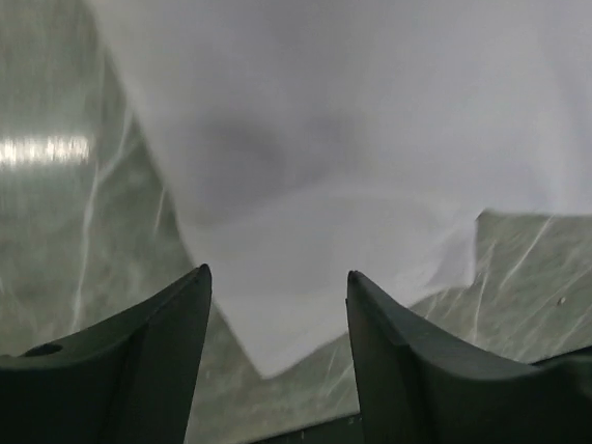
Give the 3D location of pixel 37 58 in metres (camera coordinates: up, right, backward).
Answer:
(0.061, -0.096, -0.151)

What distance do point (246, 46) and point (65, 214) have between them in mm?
108

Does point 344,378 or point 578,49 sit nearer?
point 578,49

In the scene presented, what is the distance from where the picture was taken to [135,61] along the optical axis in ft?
0.529

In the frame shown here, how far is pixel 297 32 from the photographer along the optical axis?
0.176 meters

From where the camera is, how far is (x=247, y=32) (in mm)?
169

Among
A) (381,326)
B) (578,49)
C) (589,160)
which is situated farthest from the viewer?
(589,160)

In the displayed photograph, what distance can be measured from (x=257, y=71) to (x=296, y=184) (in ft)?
0.193

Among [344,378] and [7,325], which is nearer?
[7,325]

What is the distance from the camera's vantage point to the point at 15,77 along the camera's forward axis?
15.1 cm

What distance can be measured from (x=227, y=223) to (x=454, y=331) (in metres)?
0.209

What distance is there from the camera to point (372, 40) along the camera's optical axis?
188 mm

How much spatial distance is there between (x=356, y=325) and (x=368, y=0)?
140mm

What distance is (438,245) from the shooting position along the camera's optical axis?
26.4 centimetres

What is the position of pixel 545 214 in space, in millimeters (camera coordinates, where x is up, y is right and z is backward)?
(5, 176, -284)

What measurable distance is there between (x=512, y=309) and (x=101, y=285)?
11.94 inches

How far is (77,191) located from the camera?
17.7 cm

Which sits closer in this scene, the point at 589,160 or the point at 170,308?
the point at 170,308

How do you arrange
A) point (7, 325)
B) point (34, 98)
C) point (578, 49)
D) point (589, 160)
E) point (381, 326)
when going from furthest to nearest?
point (589, 160)
point (578, 49)
point (7, 325)
point (34, 98)
point (381, 326)

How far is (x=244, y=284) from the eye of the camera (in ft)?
0.752

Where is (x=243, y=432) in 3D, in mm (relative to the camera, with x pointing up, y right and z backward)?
(-154, -39, -292)

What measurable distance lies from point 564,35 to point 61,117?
25.3 cm

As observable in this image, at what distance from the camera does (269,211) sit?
212 millimetres
